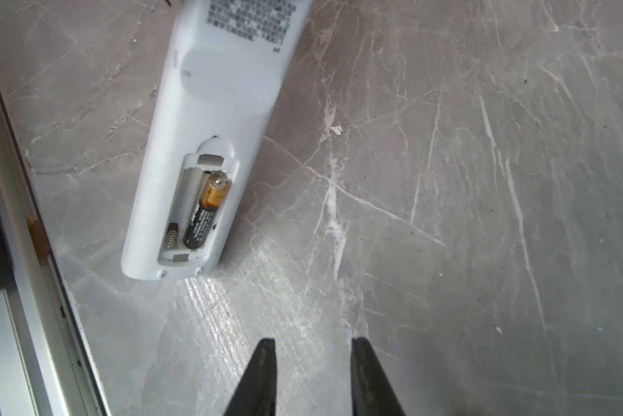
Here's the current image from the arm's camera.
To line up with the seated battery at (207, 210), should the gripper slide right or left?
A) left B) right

A

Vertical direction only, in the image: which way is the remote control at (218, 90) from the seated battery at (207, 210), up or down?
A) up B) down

A

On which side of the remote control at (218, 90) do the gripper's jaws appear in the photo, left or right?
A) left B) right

B

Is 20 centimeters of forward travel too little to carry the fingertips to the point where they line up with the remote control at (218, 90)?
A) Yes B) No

B

